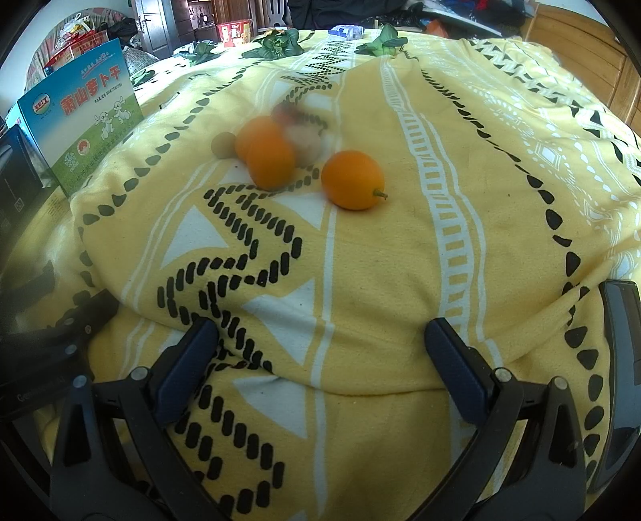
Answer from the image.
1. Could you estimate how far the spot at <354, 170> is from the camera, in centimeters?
approximately 12.4 centimeters
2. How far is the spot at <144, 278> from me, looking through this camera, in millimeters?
approximately 105 millimeters
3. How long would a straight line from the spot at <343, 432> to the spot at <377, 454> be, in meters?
approximately 0.016 meters
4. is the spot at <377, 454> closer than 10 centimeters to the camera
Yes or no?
yes
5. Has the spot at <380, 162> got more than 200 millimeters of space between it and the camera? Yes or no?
no
